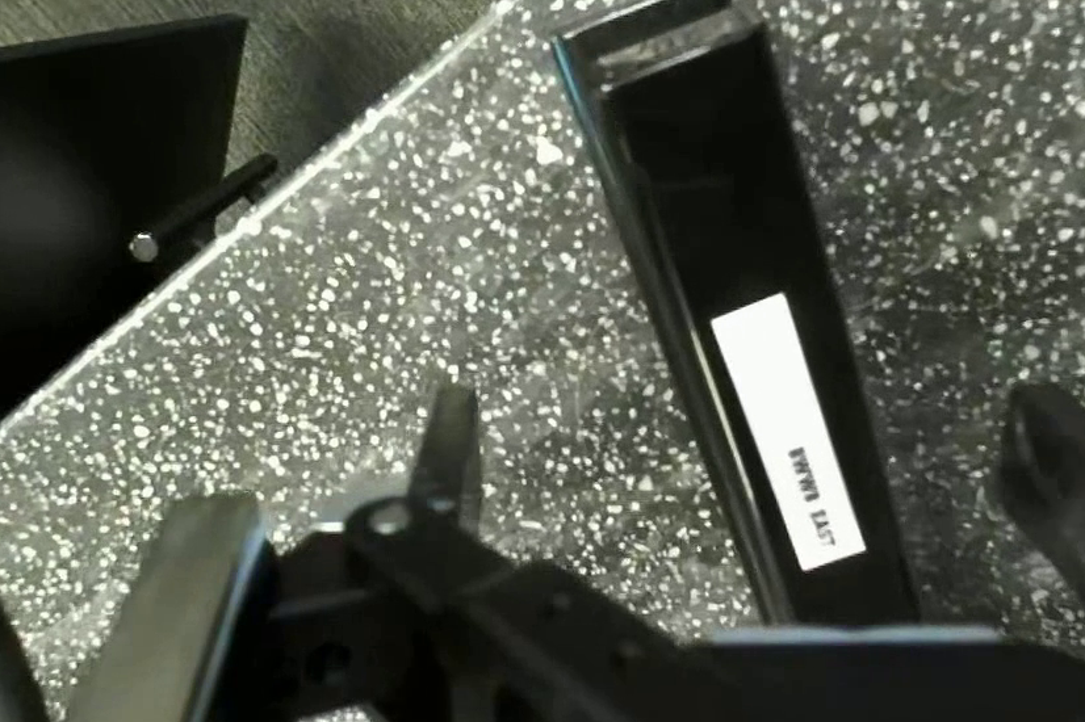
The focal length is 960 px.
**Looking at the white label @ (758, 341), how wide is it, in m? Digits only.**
0.013

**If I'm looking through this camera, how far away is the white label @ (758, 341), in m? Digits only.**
0.171

